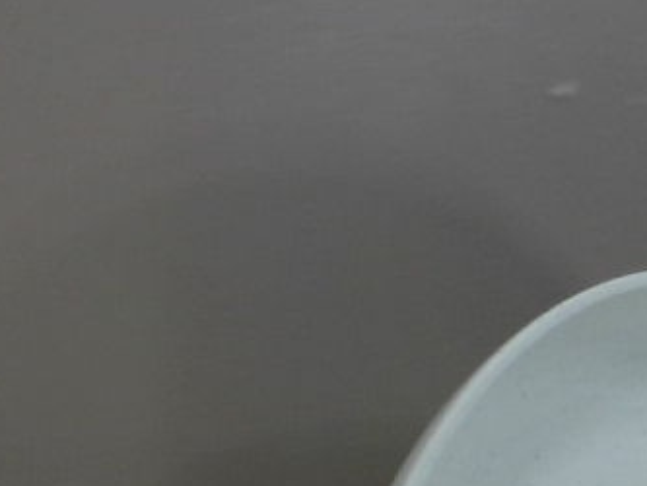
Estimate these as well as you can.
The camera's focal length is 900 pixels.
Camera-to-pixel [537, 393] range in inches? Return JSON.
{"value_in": 7.7}
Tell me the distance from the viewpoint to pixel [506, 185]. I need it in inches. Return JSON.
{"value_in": 11.5}
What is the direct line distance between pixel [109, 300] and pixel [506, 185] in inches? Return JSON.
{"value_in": 5.1}
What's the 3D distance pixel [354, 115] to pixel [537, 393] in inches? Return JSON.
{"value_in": 4.4}
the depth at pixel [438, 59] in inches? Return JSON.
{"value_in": 11.4}
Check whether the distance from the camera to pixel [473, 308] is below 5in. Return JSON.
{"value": false}
